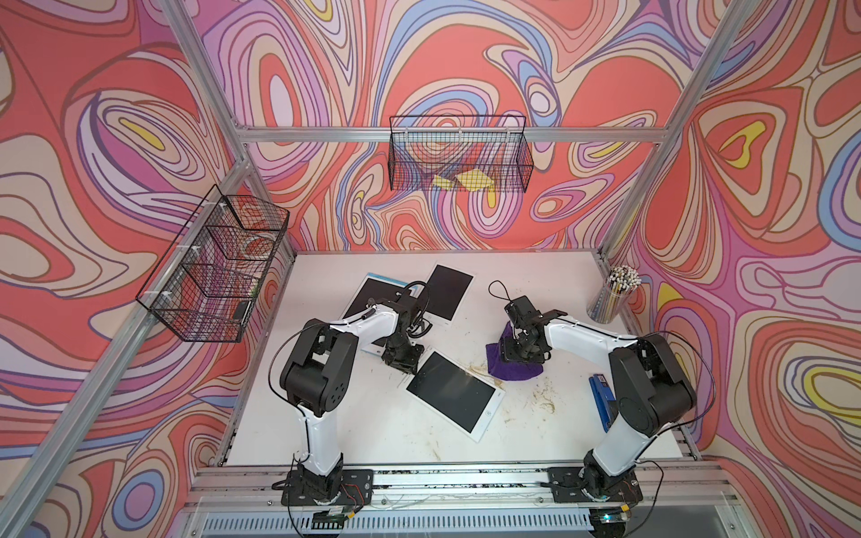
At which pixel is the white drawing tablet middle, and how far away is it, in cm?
(446, 287), 113.4 cm
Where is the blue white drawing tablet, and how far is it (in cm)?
(383, 288), 112.7 cm
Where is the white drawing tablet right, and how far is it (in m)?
(465, 400), 0.883 m
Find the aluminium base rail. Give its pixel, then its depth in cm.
(465, 502), 73.9 cm
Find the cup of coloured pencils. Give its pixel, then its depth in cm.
(606, 301), 97.0 cm
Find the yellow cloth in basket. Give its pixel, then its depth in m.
(474, 180), 0.926 m
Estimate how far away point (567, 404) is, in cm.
87.4
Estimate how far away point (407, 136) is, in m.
0.893
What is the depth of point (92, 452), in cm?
53.9
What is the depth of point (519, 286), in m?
1.127
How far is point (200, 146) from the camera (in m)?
0.798
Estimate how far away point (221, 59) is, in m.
0.784
